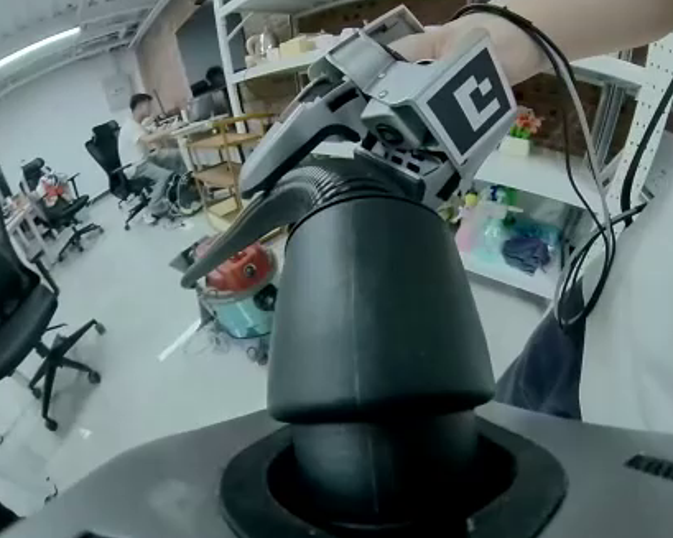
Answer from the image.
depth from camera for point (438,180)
around 0.142 m
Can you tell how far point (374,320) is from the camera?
around 0.063 m
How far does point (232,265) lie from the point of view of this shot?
around 0.805 m
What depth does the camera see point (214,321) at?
around 1.064 m
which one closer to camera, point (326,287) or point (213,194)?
point (326,287)
